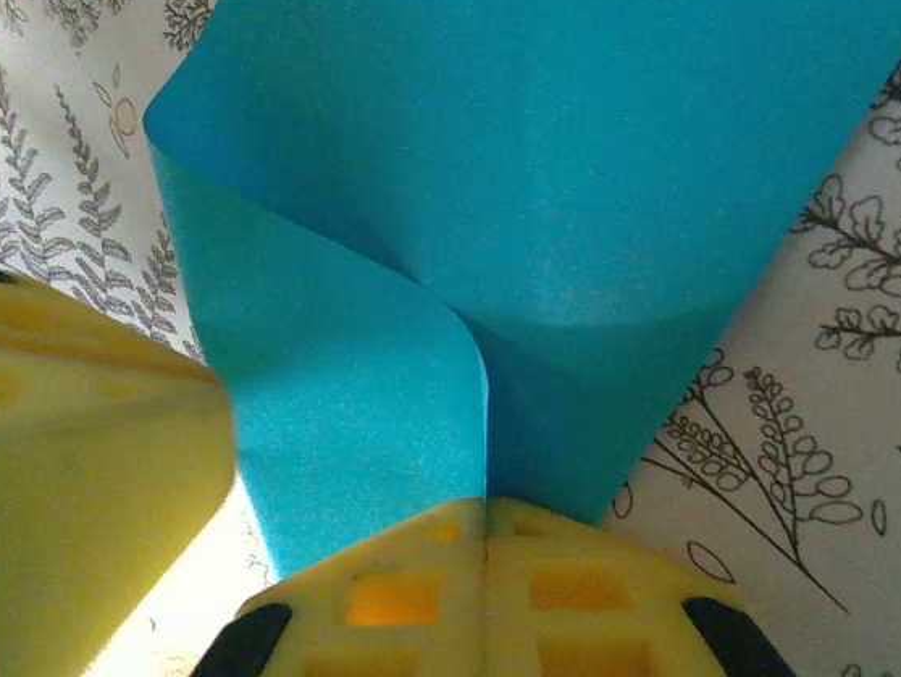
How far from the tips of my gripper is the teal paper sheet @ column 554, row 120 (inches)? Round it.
From the end effector fingertips to the teal paper sheet @ column 554, row 120 it is 2 inches.
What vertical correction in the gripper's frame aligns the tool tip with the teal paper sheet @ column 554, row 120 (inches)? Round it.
The up/down offset of the teal paper sheet @ column 554, row 120 from the tool axis, in gripper coordinates, is 2 inches up.
